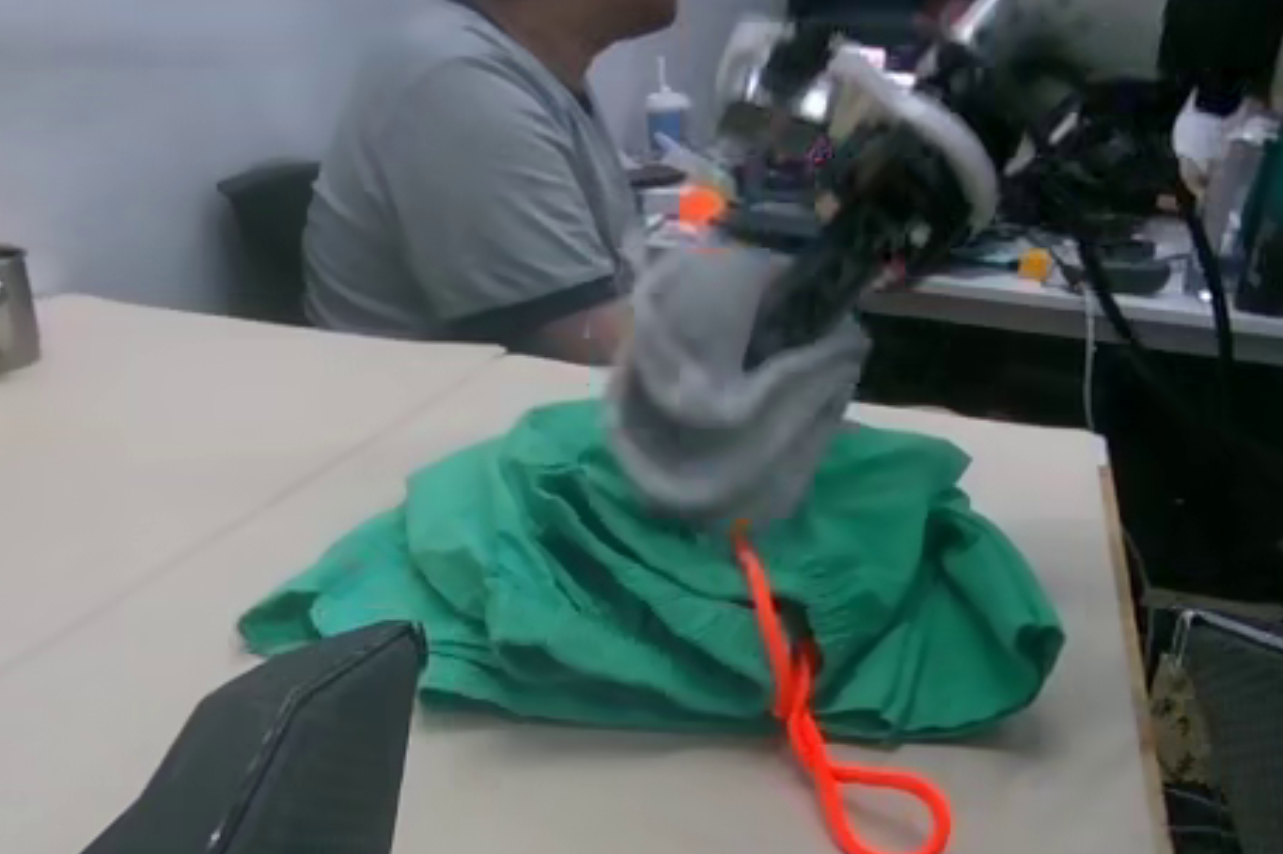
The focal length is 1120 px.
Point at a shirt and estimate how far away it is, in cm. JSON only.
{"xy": [475, 198], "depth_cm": 86.9}
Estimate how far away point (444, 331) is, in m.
0.909
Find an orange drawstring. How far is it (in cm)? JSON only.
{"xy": [796, 663], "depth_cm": 36.7}
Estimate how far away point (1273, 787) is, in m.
0.085
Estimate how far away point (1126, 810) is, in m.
0.344
